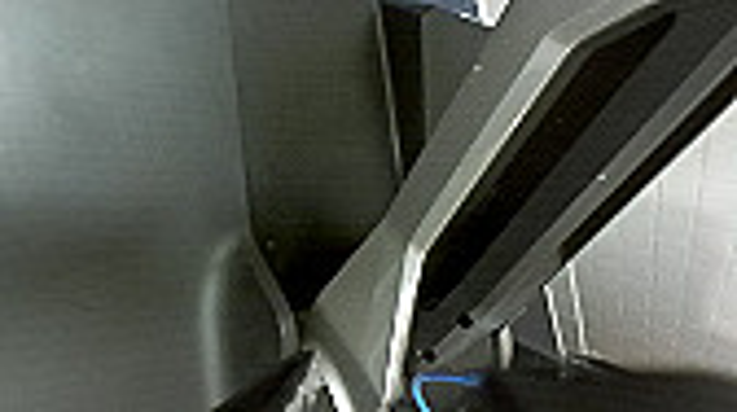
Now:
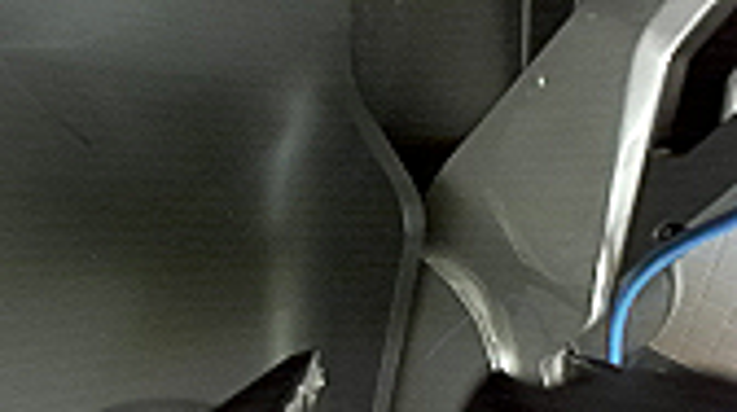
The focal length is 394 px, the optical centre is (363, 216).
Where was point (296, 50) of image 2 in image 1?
[218, 230]
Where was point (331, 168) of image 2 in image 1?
[245, 295]
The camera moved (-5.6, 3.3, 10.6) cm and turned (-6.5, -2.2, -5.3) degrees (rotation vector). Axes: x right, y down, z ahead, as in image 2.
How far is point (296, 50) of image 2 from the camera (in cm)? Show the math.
Match in image 1: (218, 230)
Lens distortion: small
Without the rotation = (218, 230) rotated by (6.5, 2.2, 5.3) degrees = (236, 173)
Disparity in y = 173 - 50 = 123 px
Pixels from centre = 173 - 216 = -43 px
Depth = (focal length * move down - pixels from centre * move ahead) / disparity = (394 * 3.3 - (-43) * 10.6) / 123 = (1300.2 - (-455.8)) / 123 = 1756 / 123 = 14.3 cm
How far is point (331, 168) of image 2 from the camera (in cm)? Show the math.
Match in image 1: (245, 295)
Lens distortion: small
Without the rotation = (245, 295) rotated by (6.5, 2.2, 5.3) degrees = (258, 239)
Disparity in x = 258 - 331 = -73 px
Pixels from centre = 258 - 363 = -105 px
Depth = (focal length * move right - pixels from centre * move ahead) / disparity = (394 * (-5.6) - (-105) * 10.6) / (-73) = (-2206.4 - (-1113)) / (-73) = -1093.4 / (-73) = 15.0 cm
